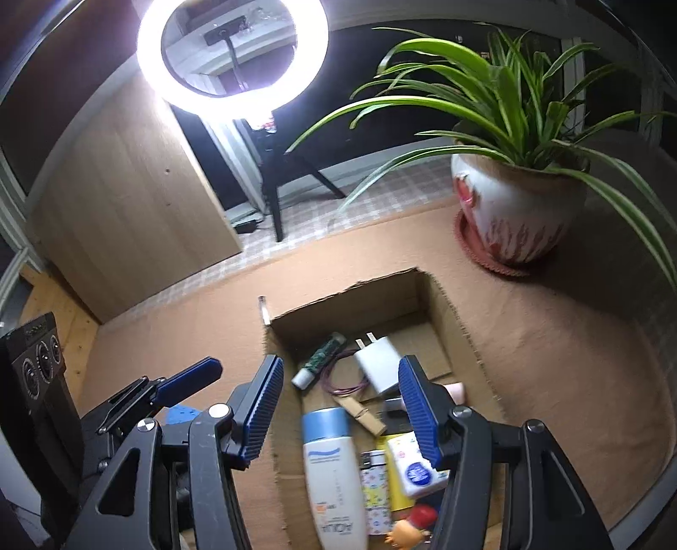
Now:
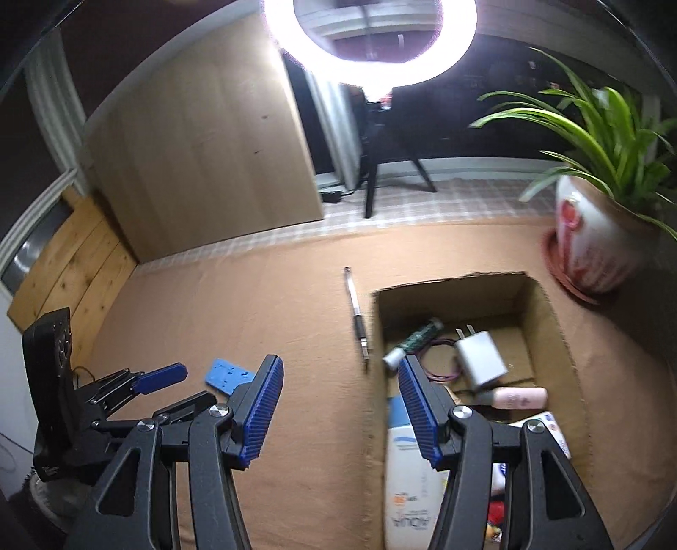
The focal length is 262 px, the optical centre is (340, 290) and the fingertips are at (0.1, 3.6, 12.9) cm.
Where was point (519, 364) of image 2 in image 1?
[432, 361]
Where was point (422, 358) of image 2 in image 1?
[330, 373]
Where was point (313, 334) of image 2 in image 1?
[240, 366]
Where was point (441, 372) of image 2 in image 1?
[348, 384]
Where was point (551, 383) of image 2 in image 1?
[466, 377]
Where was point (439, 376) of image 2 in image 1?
[345, 389]
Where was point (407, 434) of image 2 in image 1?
[317, 448]
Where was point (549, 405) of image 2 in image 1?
[468, 400]
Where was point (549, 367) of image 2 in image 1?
[459, 361]
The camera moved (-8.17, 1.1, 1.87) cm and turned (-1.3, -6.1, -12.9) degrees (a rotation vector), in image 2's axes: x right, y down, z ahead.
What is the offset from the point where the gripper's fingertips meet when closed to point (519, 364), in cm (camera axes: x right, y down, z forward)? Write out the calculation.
In image 1: (432, 361)
Lens distortion: too large to triangulate
Depth ~ 20.9 cm
Right of the camera ~ 18.0 cm
Down from the camera ~ 7.4 cm
From the fingertips = (right, down, depth) - fingertips = (18.0, 7.4, 20.9) - (0.1, 3.6, 12.9) = (17.9, 3.8, 8.0) cm
Between the fingers? no
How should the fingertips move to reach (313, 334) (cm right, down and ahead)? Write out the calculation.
In image 1: (240, 366)
Lens distortion: too large to triangulate
Depth ~ 30.9 cm
Right of the camera = (x - centre x) * depth / focal length = (313 - 340) * 30.9 / 262 = -3.2 cm
Down from the camera = (y - centre y) * depth / focal length = (334 - 290) * 30.9 / 262 = 5.2 cm
From the fingertips = (right, down, depth) - fingertips = (-3.2, 5.2, 30.9) - (0.1, 3.6, 12.9) = (-3.3, 1.6, 18.0) cm
Between the fingers? no
